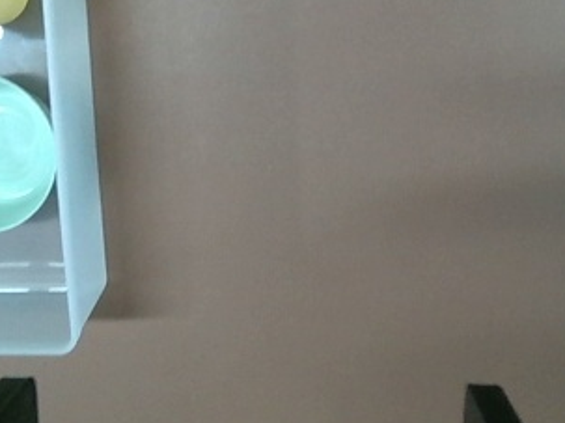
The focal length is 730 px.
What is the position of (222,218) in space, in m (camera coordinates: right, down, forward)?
(-0.047, 0.005, 0.584)

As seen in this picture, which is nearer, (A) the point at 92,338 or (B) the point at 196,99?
(B) the point at 196,99

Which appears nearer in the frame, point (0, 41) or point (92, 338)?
point (0, 41)

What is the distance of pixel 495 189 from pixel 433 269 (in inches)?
3.17

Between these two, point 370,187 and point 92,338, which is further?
point 92,338

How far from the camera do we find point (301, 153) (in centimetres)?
56.8

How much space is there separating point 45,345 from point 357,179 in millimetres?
260

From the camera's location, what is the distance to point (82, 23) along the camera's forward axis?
21.41 inches

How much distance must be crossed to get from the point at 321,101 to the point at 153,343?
244 millimetres

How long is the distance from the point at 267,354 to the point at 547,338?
229mm

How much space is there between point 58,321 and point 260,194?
180 mm

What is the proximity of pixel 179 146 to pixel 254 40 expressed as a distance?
10.2 centimetres

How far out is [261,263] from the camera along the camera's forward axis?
590 mm

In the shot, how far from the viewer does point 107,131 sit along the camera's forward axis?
573mm

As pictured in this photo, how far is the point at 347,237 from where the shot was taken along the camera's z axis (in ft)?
1.91

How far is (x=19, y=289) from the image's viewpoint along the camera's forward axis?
60.8 centimetres

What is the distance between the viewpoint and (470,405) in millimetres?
149

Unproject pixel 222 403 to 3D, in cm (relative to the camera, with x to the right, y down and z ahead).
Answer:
(-5.0, 15.9, 62.0)

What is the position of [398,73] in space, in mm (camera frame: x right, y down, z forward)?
(89, -107, 550)

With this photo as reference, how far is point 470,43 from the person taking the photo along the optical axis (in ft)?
1.78

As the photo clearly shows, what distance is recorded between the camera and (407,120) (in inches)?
21.95
